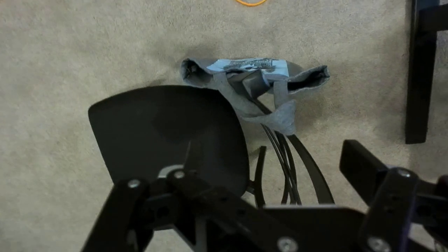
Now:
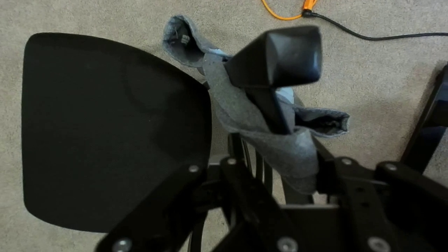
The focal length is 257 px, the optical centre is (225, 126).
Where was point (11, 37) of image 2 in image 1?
[60, 115]
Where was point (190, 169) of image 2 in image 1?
on the gripper
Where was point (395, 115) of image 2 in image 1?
[388, 39]
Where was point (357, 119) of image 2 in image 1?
[356, 57]
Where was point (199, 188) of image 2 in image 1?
on the gripper
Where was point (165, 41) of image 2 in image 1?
[184, 78]
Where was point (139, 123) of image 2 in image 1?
[186, 137]
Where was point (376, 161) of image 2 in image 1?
[389, 84]
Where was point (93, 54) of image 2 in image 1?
[135, 104]
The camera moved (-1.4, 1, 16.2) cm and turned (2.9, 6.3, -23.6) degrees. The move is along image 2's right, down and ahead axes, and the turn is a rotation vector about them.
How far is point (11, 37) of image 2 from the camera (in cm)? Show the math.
In image 1: (60, 115)
Lens distortion: small
Corrected for the turn = (60, 115) rotated by (-2.9, -6.3, 23.6) degrees = (37, 52)
Disparity in x = 37 - 11 = 26 px
Pixels from centre = 37 - 225 = -188 px
Depth = (focal length · move right - pixels from centre · move ahead) / disparity = (257 · (-1.4) - (-188) · 16.2) / 26 = (-359.8 - (-3045.6)) / 26 = 2685.8 / 26 = 103.3 cm
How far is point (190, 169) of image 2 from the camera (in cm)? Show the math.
In image 1: it moves with the camera, so can't triangulate
Depth ≈ 11.8 cm
